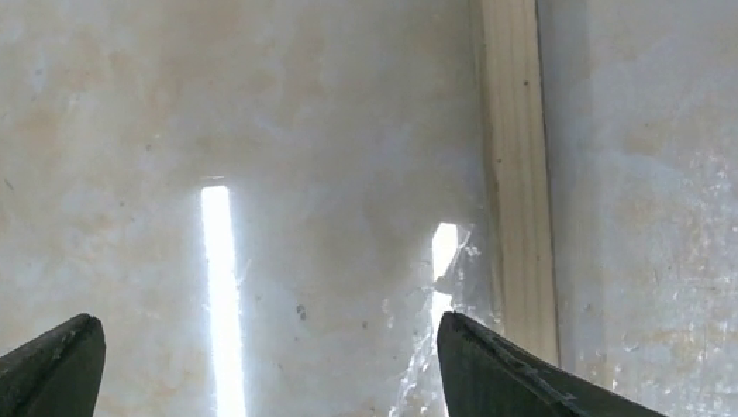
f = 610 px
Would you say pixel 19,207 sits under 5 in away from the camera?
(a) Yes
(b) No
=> (b)
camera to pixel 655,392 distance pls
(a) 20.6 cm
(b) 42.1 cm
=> (a)
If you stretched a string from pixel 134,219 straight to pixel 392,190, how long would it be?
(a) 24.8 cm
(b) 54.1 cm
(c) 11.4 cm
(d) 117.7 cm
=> (c)
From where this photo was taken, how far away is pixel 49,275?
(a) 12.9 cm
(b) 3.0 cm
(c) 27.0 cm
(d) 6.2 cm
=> (c)
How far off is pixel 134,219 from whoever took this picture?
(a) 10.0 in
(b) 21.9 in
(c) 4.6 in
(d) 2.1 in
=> (a)
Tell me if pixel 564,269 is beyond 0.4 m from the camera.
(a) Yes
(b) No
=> (b)
